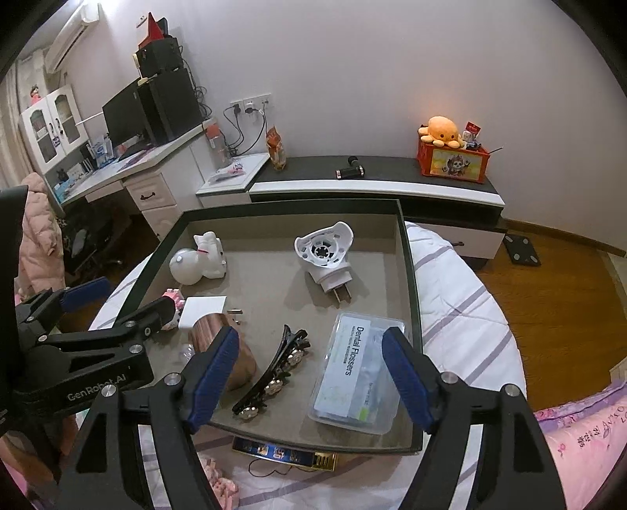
Point (353,421) appears at a camera distance of 13 centimeters.
Between point (435,304) and point (390,243), the object deeper in the scene is point (390,243).
The straight-line distance between point (279,152) and point (171,331) is 108 centimeters.
Point (163,137) is more remote from the camera than point (171,331) by 68 centimeters.
